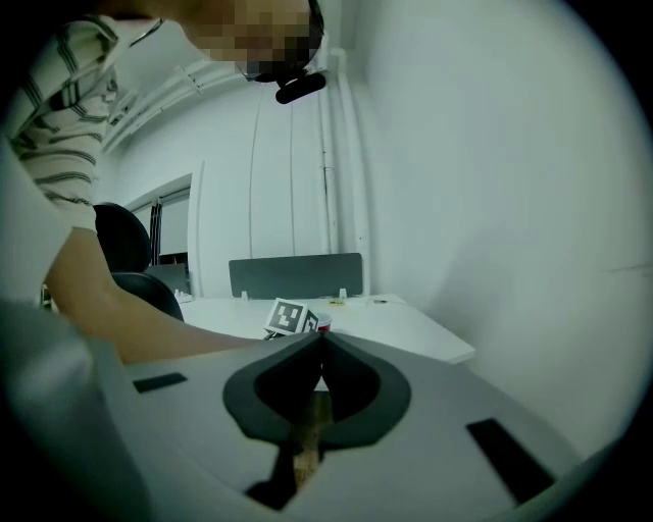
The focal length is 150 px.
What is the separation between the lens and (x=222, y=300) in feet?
2.834

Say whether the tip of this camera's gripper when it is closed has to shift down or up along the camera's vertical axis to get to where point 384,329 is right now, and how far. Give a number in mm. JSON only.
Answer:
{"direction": "down", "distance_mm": 180}

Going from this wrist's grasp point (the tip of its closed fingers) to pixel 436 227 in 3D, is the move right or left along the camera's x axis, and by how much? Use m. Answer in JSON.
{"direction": "right", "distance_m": 0.461}

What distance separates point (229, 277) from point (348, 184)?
1040mm

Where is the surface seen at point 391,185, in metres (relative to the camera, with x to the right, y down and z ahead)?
(0.431, -0.498, 0.936)

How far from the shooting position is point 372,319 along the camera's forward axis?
553mm

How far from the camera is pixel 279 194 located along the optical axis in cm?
96.1

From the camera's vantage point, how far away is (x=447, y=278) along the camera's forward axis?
0.509m

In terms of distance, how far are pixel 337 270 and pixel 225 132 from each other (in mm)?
1450

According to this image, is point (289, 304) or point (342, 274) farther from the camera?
point (342, 274)

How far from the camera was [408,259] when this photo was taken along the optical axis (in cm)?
81.3

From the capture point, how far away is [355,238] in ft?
2.909

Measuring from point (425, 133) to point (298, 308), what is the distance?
0.842 metres

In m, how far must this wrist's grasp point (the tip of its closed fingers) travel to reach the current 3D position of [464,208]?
0.590

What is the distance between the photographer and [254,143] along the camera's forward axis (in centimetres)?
94.4

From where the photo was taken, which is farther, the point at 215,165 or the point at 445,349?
the point at 215,165

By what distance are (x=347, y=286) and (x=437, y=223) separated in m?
0.539

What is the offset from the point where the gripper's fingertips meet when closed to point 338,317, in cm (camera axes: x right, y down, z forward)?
(5.3, 18.2, 49.4)

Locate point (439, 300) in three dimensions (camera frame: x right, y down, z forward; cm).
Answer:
(47.0, 17.2, 55.5)

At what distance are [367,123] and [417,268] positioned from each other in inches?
43.82

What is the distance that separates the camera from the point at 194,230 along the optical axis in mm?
946

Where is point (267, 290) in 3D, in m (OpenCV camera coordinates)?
(-0.343, 0.179, 0.860)

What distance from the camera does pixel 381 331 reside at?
45.5 centimetres

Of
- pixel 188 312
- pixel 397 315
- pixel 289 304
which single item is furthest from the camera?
pixel 188 312

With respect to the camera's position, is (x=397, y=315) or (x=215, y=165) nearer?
(x=397, y=315)

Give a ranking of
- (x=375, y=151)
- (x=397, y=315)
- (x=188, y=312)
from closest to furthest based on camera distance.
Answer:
(x=397, y=315), (x=188, y=312), (x=375, y=151)

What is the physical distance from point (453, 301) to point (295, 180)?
1.073 meters
